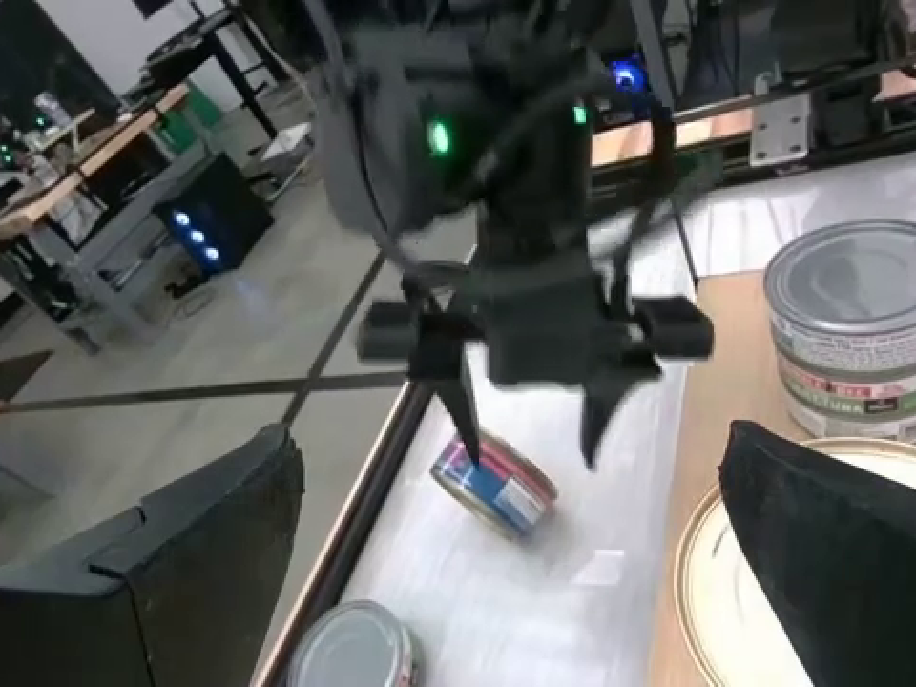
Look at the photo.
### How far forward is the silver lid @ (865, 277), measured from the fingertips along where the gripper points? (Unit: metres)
0.20 metres.

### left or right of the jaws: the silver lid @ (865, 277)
I'm going with right.

